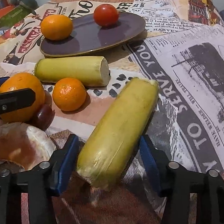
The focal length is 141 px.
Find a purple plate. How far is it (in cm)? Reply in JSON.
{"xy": [130, 28], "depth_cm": 21.8}
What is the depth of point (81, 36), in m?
0.239
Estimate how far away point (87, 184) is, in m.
0.105
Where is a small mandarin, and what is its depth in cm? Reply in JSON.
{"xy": [69, 94], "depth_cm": 13.8}
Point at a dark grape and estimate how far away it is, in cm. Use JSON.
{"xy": [42, 114], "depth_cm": 14.1}
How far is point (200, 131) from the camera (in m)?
0.116
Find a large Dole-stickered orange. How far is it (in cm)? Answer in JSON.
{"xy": [21, 82], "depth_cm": 13.2}
